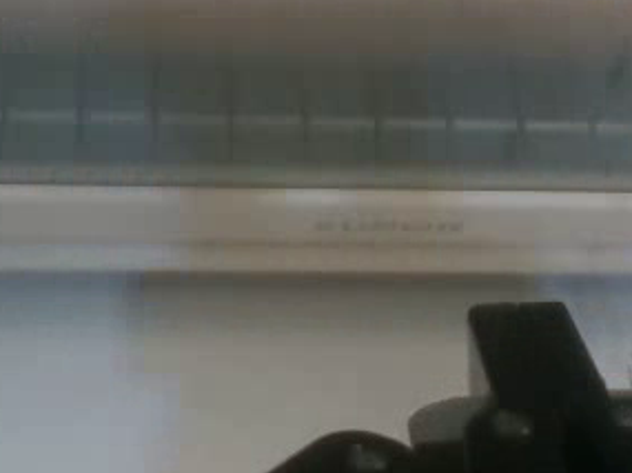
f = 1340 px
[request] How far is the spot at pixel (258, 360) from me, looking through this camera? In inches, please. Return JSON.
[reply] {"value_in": 16.4}
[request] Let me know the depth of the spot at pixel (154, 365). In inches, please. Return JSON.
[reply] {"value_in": 16.2}
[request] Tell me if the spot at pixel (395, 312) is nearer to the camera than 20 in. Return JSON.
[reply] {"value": true}
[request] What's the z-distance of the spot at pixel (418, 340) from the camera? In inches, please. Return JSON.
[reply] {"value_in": 16.8}
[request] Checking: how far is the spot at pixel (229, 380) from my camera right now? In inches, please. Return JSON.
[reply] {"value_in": 16.2}
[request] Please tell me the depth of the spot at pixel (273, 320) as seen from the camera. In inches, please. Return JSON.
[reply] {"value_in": 16.8}
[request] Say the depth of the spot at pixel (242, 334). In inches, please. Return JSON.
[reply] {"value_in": 16.6}
